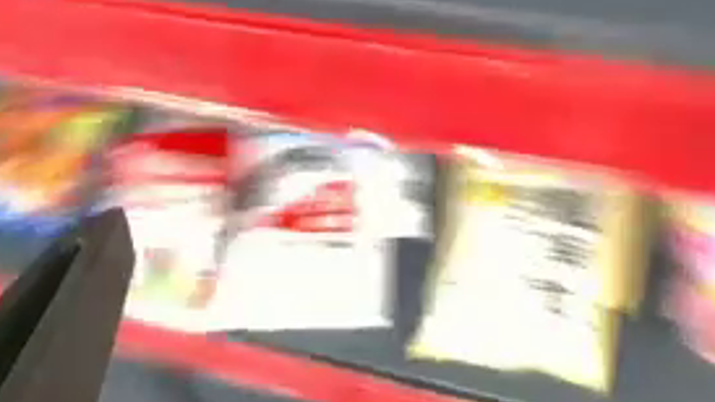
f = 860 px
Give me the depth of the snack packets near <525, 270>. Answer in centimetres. 63.4 cm
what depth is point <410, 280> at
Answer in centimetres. 67.6 cm
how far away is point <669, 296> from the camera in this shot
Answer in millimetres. 634 mm
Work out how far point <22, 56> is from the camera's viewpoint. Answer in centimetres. 31.8 cm
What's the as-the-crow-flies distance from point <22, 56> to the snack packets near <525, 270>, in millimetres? 414 mm
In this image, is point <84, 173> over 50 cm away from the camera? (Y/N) Y
